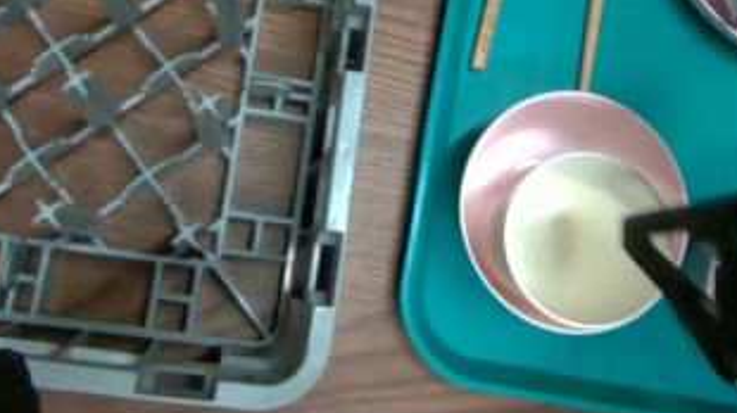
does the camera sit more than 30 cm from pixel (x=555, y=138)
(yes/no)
Yes.

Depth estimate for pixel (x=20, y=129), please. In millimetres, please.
374 mm.

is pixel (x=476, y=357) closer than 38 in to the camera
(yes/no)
Yes.

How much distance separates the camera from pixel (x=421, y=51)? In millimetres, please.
423 mm.

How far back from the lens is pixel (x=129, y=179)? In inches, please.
15.2 in.

